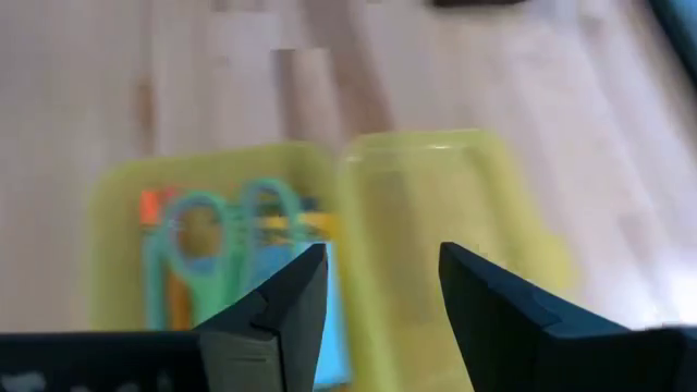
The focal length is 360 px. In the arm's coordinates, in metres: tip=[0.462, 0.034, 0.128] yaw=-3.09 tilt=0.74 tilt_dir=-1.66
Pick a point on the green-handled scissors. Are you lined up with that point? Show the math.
Green-handled scissors: at (214, 276)
Going straight down, the gripper lands at: (343, 298)
Offset right in the image ≈ -0.075 m
Offset up in the image ≈ 0.008 m
Image right, in the arm's axes = (cos(yaw), sin(yaw)) = (cos(-3.09), sin(-3.09)) = (-0.999, -0.052)
Image up, in the arm's axes = (-sin(yaw), cos(yaw)) = (0.052, -0.999)
Move = offset right × image right + offset up × image up = -0.075 × (-0.999, -0.052) + 0.008 × (0.052, -0.999) = (0.075, -0.004) m
Goal = tip + move = (0.462, 0.034) + (0.075, -0.004) = (0.537, 0.030) m
Length of the move = √(0.075² + (-0.004)²) = 0.075 m
Lined up (within 0.02 m)? 0.075 ≥ 0.02, so no
